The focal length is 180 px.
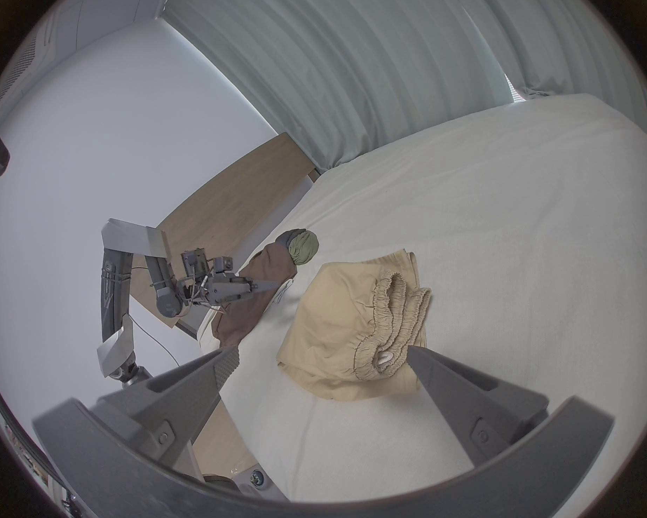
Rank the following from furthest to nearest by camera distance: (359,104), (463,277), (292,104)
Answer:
(292,104) → (359,104) → (463,277)

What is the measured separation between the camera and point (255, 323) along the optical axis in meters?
0.489

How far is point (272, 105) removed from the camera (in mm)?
1085

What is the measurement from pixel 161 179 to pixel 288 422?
1247 millimetres

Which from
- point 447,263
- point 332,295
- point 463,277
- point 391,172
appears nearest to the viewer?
point 463,277

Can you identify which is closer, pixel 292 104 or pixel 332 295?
pixel 332 295

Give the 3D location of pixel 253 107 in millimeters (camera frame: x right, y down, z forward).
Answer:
(-564, -1230, 1152)

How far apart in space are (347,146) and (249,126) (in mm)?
764

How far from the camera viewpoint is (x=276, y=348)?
372mm

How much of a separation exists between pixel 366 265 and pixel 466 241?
18.2cm

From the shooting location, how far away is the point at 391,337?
0.721ft

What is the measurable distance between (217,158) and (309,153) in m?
0.699

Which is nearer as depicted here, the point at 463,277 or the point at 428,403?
the point at 428,403

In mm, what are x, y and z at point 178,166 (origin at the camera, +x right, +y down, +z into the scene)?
(-865, -554, 826)

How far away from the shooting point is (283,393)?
0.907 feet

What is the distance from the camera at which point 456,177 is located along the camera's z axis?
0.380 meters

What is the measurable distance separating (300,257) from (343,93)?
107.7cm

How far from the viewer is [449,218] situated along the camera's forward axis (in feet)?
1.034

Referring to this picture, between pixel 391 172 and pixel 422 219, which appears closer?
pixel 422 219

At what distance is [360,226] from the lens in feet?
1.676

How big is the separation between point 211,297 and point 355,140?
4.185ft

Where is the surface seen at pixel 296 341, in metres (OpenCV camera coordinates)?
(-0.044, 0.136, 0.283)

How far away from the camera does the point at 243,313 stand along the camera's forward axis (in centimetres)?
51.5
